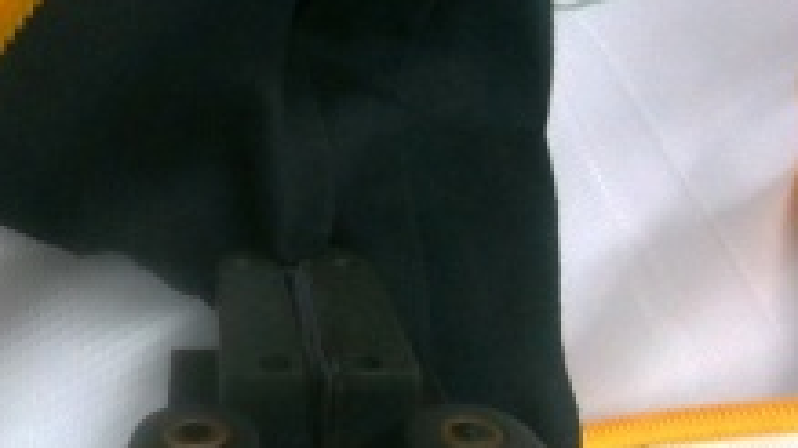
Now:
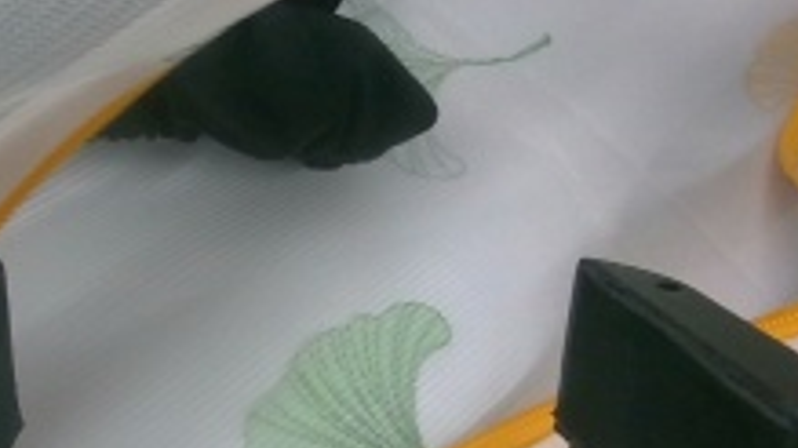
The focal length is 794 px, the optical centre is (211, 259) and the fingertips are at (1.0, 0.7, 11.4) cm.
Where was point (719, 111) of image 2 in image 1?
[765, 115]
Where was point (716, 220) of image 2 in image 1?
[743, 246]
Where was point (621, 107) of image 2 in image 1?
[672, 90]
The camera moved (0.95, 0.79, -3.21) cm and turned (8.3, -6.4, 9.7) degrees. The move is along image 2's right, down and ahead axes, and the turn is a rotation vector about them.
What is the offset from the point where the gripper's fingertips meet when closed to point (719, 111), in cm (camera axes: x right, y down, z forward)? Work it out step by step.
In image 1: (765, 115)
Lens distortion: small
Without the rotation = (765, 115) rotated by (-8.3, 6.4, -9.7) degrees = (866, 120)
Parallax in x = 866 - 719 = 147 px
Pixels from centre = 866 - 211 = 655 px
Depth = (focal length * move right - pixels from centre * move ahead) / parallax = (794 * 0.95 - 655 * (-3.21)) / 147 = (754.3 - (-2102.55)) / 147 = 2856.85 / 147 = 19.4 cm
Right of the camera = (x - centre x) * depth / focal length = (719 - 211) * 19.4 / 794 = 12.4 cm
Down from the camera = (y - centre y) * depth / focal length = (111 - 259) * 19.4 / 794 = -3.6 cm
From the fingertips = (right, down, depth) - fingertips = (12.4, -3.6, 19.4) - (1.0, 0.7, 11.4) = (11.4, -4.3, 8.0) cm
Would the fingertips close on that exact spot? no
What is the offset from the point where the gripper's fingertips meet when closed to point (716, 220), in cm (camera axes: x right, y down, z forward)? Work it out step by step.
In image 1: (743, 246)
Lens distortion: small
Without the rotation = (743, 246) rotated by (-8.3, 6.4, -9.7) degrees = (881, 259)
Parallax in x = 881 - 716 = 165 px
Pixels from centre = 881 - 211 = 670 px
Depth = (focal length * move right - pixels from centre * move ahead) / parallax = (794 * 0.95 - 670 * (-3.21)) / 165 = (754.3 - (-2150.7)) / 165 = 2905 / 165 = 17.6 cm
Right of the camera = (x - centre x) * depth / focal length = (716 - 211) * 17.6 / 794 = 11.2 cm
Down from the camera = (y - centre y) * depth / focal length = (220 - 259) * 17.6 / 794 = -0.9 cm
From the fingertips = (right, down, depth) - fingertips = (11.2, -0.9, 17.6) - (1.0, 0.7, 11.4) = (10.2, -1.6, 6.2) cm
Would the fingertips close on that exact spot? no
